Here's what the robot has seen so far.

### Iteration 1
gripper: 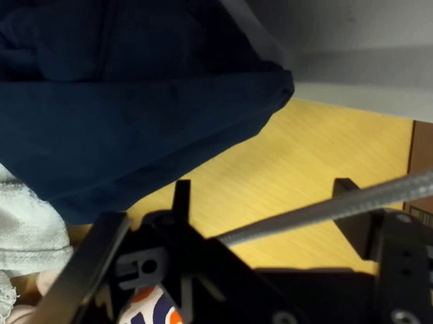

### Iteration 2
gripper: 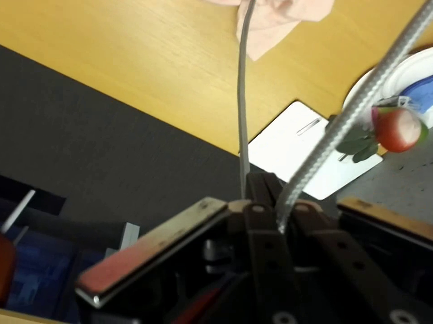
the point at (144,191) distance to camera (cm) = 199
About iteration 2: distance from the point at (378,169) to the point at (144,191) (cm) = 144
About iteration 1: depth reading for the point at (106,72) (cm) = 18
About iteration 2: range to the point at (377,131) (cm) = 70
